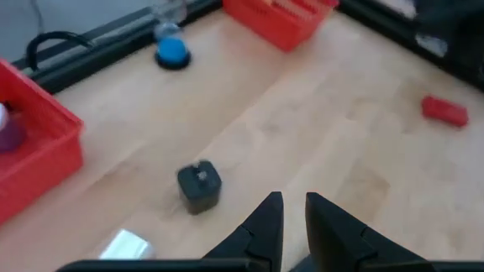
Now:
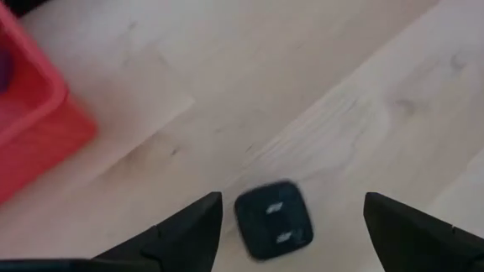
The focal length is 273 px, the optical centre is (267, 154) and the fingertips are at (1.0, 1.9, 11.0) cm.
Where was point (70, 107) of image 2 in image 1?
[76, 140]
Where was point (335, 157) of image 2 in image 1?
[235, 158]
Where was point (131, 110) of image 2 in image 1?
[105, 150]
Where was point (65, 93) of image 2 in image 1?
[77, 130]
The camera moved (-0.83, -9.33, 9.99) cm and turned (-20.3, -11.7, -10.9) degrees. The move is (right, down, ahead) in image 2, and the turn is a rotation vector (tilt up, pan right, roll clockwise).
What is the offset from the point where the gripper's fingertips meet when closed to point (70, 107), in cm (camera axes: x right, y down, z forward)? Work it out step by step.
In image 1: (76, 140)
Lens distortion: small
Corrected for the turn = (76, 140) rotated by (20.3, 11.7, 10.9) degrees = (150, 13)
Disparity in y = 13 - 107 = -94 px
Pixels from centre = 13 - 154 = -141 px
Depth = (focal length * move down - pixels from centre * move ahead) / disparity = (273 * (-9.33) - (-141) * 9.99) / (-94) = (-2547.09 - (-1408.59)) / (-94) = -1138.5 / (-94) = 12.1 cm
Right of the camera ~ -8.9 cm
Down from the camera ~ -2.1 cm
Offset = (right, down, depth) - fingertips = (-8.9, -2.1, 12.1) - (1.0, 1.9, 11.0) = (-9.9, -4.0, 1.1) cm
Between the fingers? no
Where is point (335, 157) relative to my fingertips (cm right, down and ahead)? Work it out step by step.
In image 1: (235, 158)
Lens distortion: small
Corrected for the turn = (235, 158) rotated by (20.3, 11.7, 10.9) degrees = (300, 57)
Disparity in y = 57 - 157 = -100 px
Pixels from centre = 57 - 154 = -97 px
Depth = (focal length * move down - pixels from centre * move ahead) / disparity = (273 * (-9.33) - (-97) * 9.99) / (-100) = (-2547.09 - (-969.03)) / (-100) = -1578.06 / (-100) = 15.8 cm
Right of the camera = (x - centre x) * depth / focal length = (335 - 267) * 15.8 / 273 = 3.9 cm
Down from the camera = (y - centre y) * depth / focal length = (157 - 154) * 15.8 / 273 = 0.2 cm
Offset = (right, down, depth) - fingertips = (3.9, 0.2, 15.8) - (1.0, 1.9, 11.0) = (2.9, -1.7, 4.8) cm
Between the fingers? no
